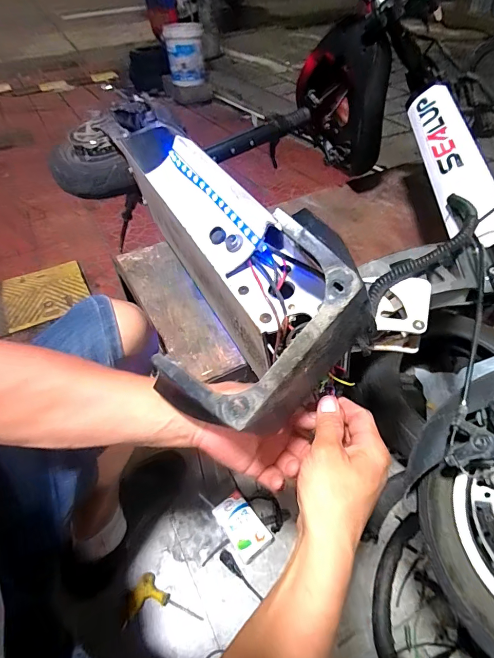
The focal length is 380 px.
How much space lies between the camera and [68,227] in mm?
1611

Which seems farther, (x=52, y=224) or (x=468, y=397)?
(x=52, y=224)

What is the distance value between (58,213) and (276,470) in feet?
5.435

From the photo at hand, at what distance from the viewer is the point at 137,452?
30.96 inches

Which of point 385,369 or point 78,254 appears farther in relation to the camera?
point 78,254

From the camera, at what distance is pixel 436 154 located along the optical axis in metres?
0.584

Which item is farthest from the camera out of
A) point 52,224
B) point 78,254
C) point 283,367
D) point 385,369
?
point 52,224

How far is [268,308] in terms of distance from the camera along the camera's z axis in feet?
1.175

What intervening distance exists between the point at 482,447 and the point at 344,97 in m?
0.703

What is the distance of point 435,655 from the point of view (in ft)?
1.997

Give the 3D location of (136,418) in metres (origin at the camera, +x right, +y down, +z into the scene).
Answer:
(-0.112, 0.091, 0.382)

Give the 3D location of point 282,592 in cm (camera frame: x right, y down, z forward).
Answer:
(2.6, 19.8, 28.3)

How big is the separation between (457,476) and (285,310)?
0.713ft

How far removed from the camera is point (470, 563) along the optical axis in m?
0.310

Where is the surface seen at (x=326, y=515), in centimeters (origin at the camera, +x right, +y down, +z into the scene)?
(6.3, 14.9, 30.0)

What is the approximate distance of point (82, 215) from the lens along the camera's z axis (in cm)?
163.4

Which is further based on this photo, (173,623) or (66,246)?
(66,246)

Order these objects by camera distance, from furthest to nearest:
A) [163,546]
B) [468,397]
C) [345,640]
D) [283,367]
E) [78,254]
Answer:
[78,254] > [163,546] > [345,640] > [468,397] > [283,367]

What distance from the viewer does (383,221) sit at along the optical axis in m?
0.763

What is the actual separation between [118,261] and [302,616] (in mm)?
604

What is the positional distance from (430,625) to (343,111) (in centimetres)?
96.8

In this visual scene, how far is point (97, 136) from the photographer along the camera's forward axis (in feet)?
2.338

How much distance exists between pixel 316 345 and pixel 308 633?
0.201 meters
